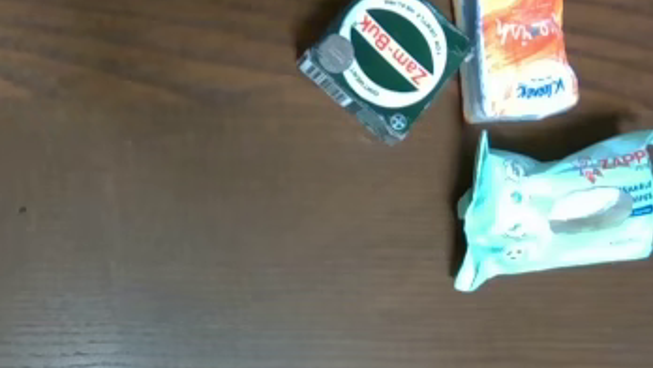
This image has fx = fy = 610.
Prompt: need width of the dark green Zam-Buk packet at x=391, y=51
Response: 0.062 metres.

